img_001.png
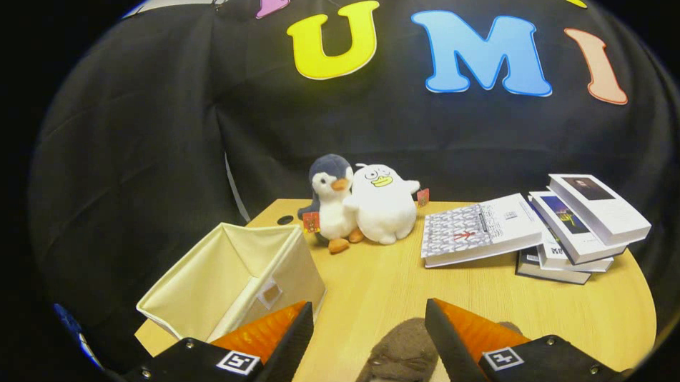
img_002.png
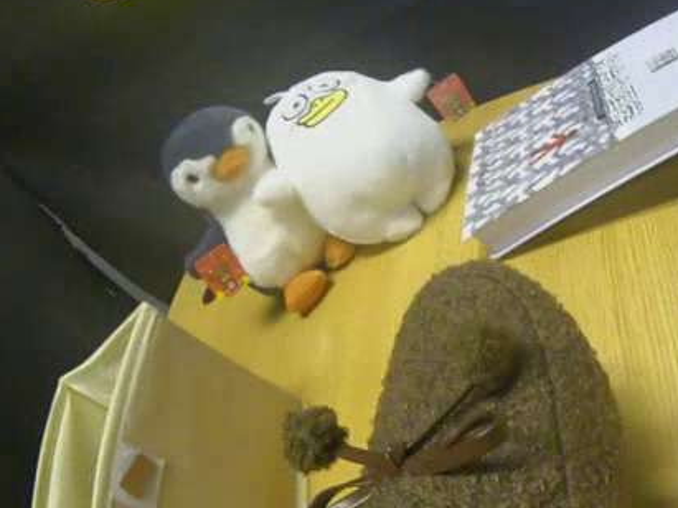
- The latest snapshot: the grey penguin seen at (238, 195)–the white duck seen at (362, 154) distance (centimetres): 12.4
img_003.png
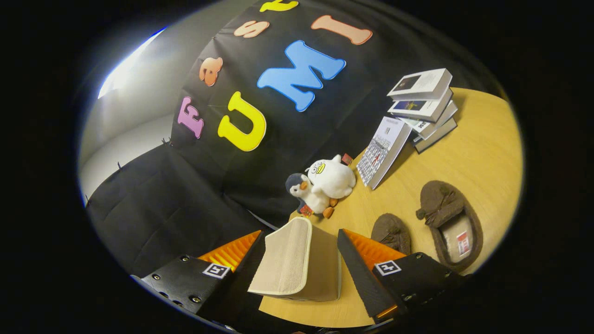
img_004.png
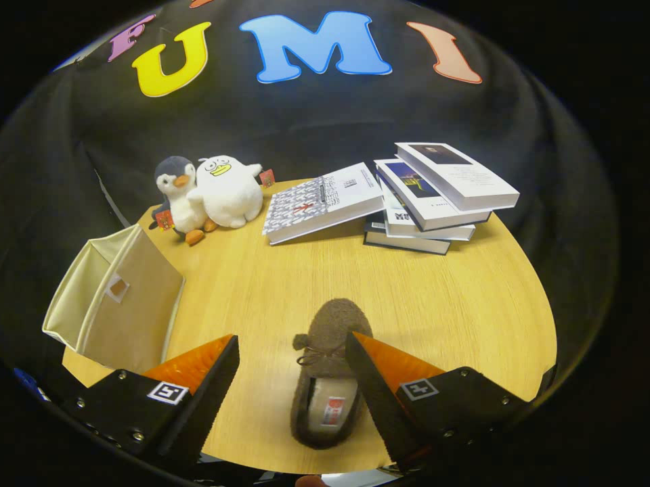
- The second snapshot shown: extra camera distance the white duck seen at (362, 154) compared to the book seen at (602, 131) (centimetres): 14.2
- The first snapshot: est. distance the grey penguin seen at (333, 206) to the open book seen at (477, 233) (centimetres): 30.8
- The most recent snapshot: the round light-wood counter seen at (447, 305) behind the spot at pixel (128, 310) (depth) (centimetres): 8.7
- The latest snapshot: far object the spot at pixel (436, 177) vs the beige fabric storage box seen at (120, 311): spot at pixel (436, 177)
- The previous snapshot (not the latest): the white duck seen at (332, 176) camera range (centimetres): 54.4
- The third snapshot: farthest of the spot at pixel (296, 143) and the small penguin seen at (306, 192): spot at pixel (296, 143)
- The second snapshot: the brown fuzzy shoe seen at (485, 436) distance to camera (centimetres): 13.7
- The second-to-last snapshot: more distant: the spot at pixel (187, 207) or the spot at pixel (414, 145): spot at pixel (187, 207)
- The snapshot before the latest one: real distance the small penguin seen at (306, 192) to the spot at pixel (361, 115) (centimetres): 45.0
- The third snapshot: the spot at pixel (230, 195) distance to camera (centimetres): 107.2
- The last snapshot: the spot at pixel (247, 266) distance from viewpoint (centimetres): 40.5
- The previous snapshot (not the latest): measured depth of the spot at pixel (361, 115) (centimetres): 58.9
